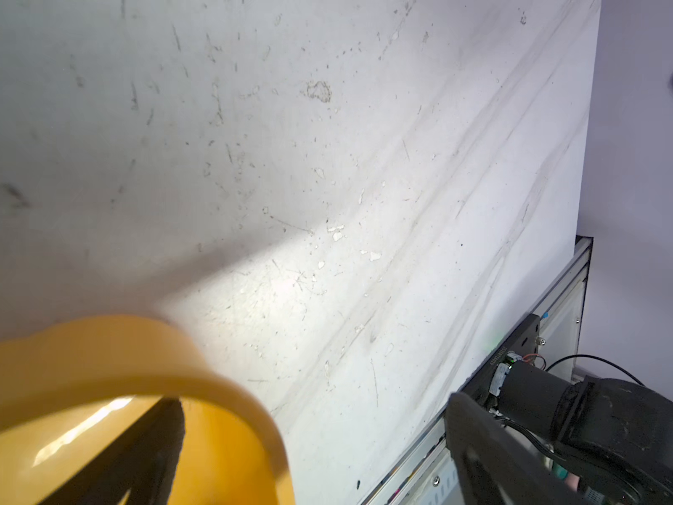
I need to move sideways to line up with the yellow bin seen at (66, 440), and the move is 10 cm left.
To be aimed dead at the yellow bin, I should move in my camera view down.
